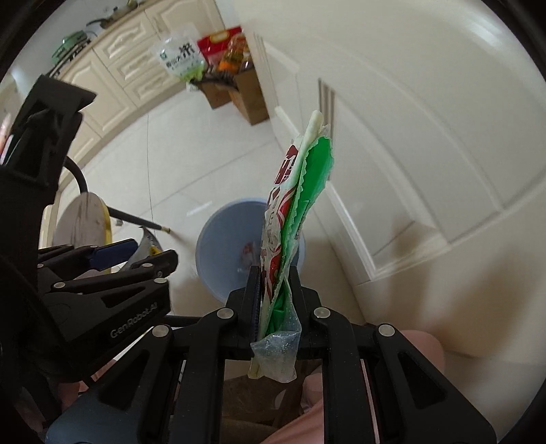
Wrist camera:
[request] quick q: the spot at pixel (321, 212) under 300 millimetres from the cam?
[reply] No
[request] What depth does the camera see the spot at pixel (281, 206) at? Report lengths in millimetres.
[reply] 75 millimetres
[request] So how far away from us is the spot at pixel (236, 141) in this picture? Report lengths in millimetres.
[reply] 938 millimetres
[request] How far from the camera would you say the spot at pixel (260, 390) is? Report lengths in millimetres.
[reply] 537 millimetres
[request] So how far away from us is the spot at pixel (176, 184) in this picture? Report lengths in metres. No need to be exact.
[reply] 0.91 metres
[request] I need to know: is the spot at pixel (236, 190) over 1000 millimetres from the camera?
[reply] No
